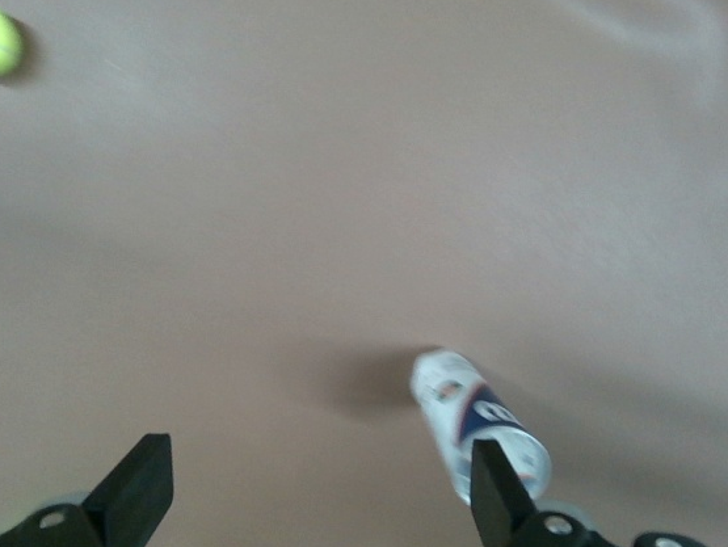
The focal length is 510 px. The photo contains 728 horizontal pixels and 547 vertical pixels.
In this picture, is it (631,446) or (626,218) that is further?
(631,446)

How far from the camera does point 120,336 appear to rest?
57.2cm

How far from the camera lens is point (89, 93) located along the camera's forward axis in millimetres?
528

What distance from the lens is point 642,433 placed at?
64.3 cm

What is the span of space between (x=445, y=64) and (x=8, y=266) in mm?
528

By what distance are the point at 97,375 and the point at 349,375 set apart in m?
0.29

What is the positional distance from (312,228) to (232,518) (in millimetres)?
370

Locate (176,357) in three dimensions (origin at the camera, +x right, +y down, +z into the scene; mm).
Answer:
(-217, 97, 581)

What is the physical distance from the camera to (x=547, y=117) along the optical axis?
569 mm

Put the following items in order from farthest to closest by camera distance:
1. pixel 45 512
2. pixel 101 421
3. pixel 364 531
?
pixel 364 531
pixel 101 421
pixel 45 512

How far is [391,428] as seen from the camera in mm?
615

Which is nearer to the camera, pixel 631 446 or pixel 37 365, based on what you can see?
pixel 37 365

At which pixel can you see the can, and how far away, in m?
(467, 413), 0.429 m

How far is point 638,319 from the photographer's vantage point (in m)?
0.62

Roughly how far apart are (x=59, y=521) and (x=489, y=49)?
0.57m

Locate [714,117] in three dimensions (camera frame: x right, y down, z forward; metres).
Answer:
(0.399, -0.178, 0.583)

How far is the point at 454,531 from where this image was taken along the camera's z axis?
644 millimetres

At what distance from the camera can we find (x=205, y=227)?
56.0 centimetres
